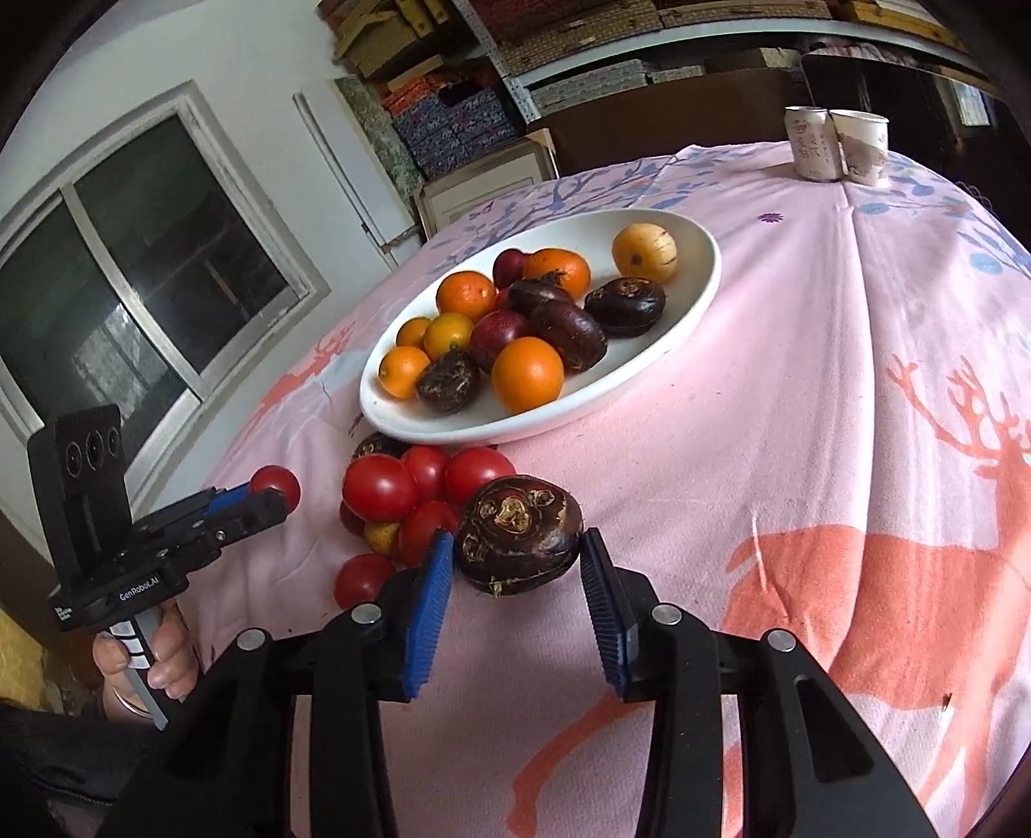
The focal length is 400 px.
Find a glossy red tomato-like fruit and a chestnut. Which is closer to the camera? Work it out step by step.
Glossy red tomato-like fruit: pixel (381, 493), depth ≈ 14.9 cm
Chestnut: pixel (517, 539), depth ≈ 11.6 cm
Compare the depths: 11.6 < 14.9
Closer: chestnut
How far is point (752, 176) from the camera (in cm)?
33.7
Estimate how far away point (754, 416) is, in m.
0.149
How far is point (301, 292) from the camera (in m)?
1.284
